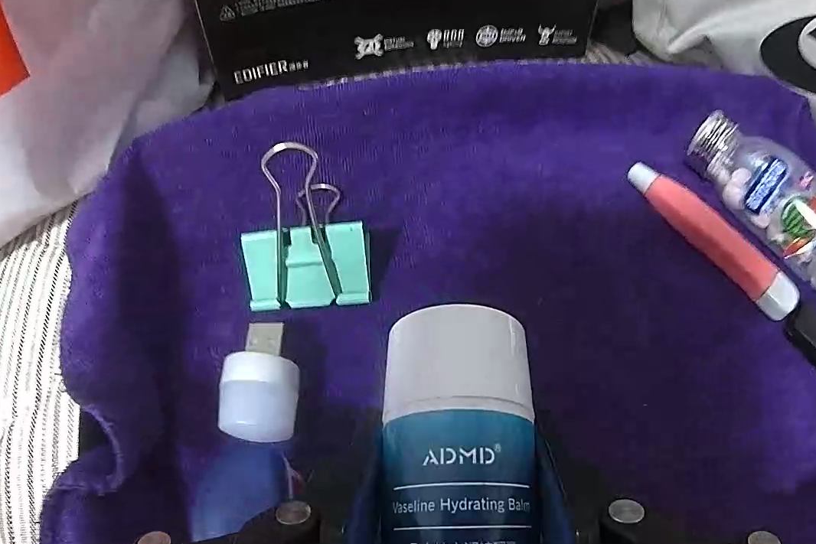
the white cap at pixel (x=449, y=353) grasp width = 3.2 cm
Euclidean the green binder clip at pixel (x=313, y=264)–the purple towel at pixel (x=487, y=187) = 7.6 cm
the purple towel at pixel (x=487, y=187) depth (from camera) = 18.1 cm
farther of the white cap at pixel (x=449, y=353) and the green binder clip at pixel (x=313, y=264) = the green binder clip
